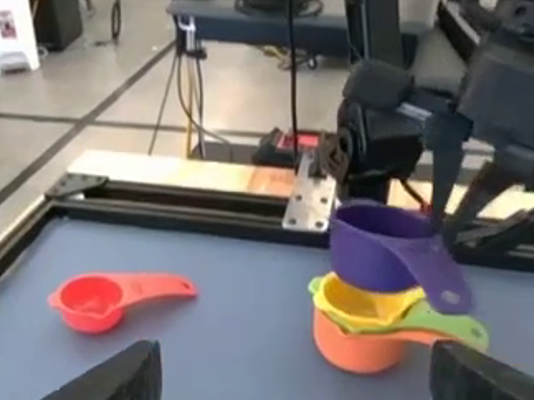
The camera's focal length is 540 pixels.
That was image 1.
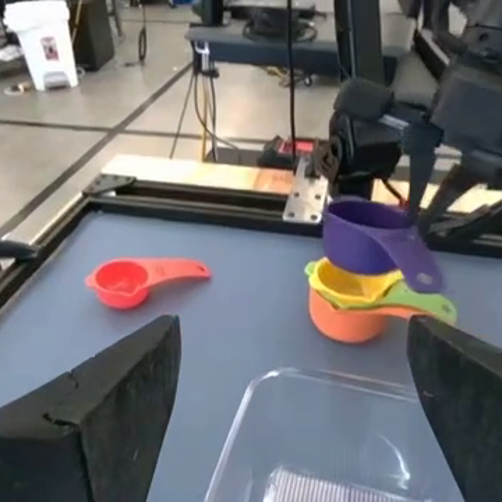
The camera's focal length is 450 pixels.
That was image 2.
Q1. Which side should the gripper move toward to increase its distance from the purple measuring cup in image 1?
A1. left

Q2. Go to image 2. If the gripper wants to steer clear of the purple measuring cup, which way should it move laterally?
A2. left

